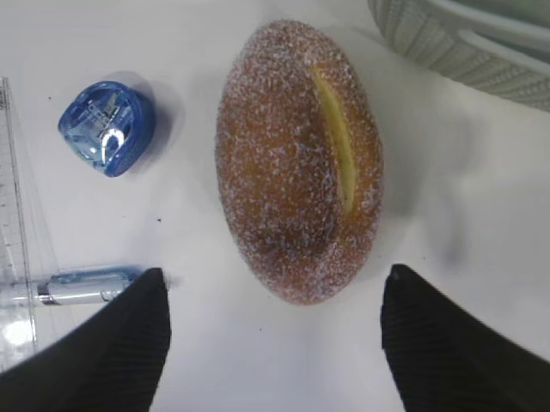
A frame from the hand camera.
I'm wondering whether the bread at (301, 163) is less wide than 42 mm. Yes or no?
no

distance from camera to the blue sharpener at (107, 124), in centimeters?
19.2 cm

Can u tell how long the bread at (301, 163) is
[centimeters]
10.9 cm

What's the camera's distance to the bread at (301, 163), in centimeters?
13.9 cm

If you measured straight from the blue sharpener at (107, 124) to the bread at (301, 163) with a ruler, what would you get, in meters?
0.102 m

